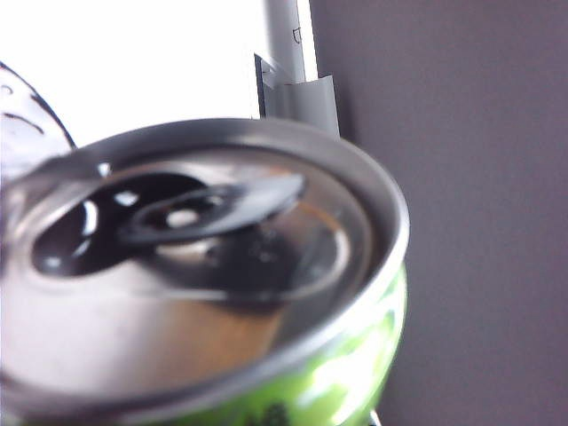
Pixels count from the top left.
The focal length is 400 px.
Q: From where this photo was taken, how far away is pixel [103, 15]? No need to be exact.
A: 26 centimeters
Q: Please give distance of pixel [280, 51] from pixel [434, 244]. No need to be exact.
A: 29 centimeters
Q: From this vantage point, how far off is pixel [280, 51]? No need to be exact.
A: 50 centimeters
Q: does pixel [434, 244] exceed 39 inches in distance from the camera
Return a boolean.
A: false
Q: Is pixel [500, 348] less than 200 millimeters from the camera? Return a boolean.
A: false
